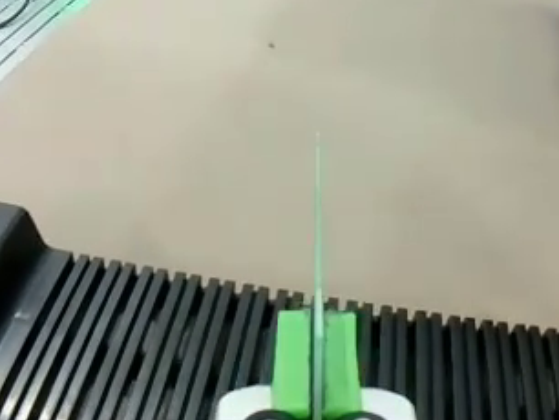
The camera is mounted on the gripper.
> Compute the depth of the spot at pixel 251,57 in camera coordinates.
50.8 cm
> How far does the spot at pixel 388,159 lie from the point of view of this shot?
41.3 cm
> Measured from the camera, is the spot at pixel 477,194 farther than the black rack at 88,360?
Yes
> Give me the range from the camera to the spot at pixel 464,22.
59.7 cm
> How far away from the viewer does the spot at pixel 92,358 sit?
25.6 cm
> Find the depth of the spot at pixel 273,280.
32.7 cm
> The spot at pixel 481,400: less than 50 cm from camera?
Yes
